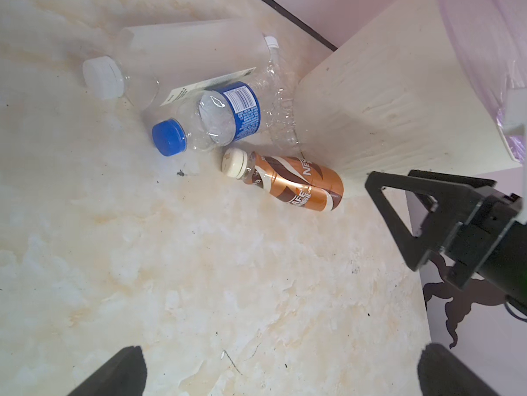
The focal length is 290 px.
In a horizontally mirrored copy of this shot, the brown-labelled bottle @ [296, 181] sits on which side of the white cap @ [102, 74], left or right?
A. right B. left

B

Looking from the camera, where would a wedge on the brown-labelled bottle @ [296, 181] stop it from drifting sideways into the white cap @ [102, 74], left or right?
A. right B. left

B

If someone said the brown-labelled bottle @ [296, 181] is nearer the camera than the white cap @ [102, 74], would they be right or wrong?
A. wrong B. right

A

